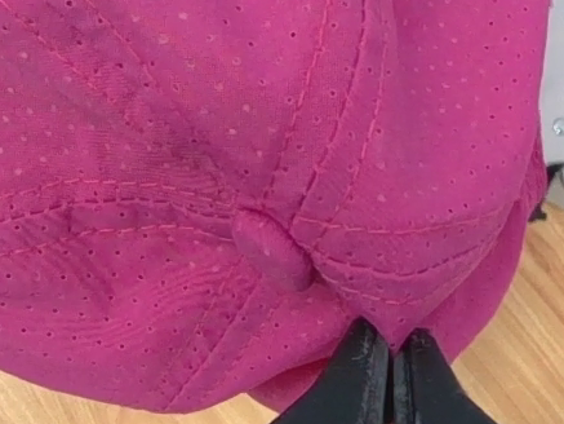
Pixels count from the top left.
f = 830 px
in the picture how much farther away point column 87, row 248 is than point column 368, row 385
Approx. 25 millimetres.
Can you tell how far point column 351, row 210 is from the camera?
Approx. 116 millimetres.
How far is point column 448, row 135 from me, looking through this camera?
Approx. 123 millimetres.
